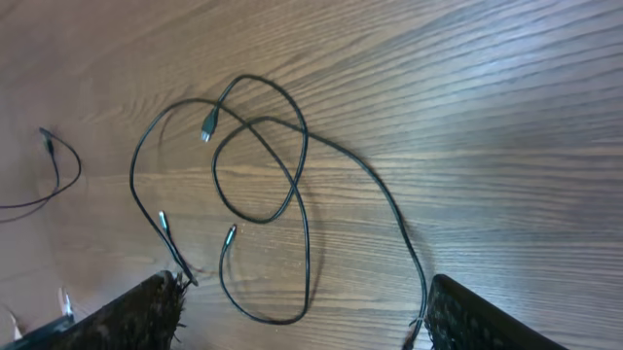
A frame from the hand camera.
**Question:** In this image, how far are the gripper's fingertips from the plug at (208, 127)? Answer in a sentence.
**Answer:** Measured at the fingertips, my distance to the plug at (208, 127) is 38 cm.

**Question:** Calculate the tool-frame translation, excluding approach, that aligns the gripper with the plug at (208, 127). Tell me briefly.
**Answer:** It's 14 cm to the left and 5 cm down.

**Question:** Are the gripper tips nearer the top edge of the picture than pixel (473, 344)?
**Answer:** Yes.

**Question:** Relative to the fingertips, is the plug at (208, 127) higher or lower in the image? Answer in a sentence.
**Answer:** In the image, the plug at (208, 127) appears higher than the fingertips.

